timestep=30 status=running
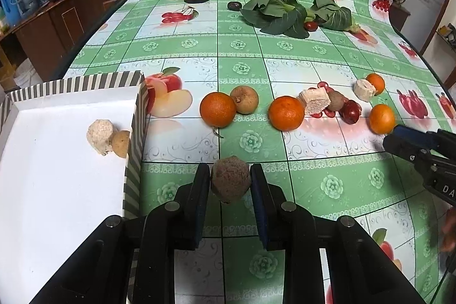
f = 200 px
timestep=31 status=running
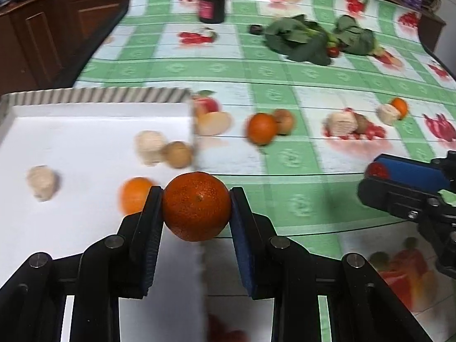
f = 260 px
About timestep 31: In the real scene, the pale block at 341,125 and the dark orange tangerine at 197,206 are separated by 21 cm, point to point.
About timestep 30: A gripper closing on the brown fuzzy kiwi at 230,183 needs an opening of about 2 cm.
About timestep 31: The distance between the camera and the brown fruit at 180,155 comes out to 21 cm.
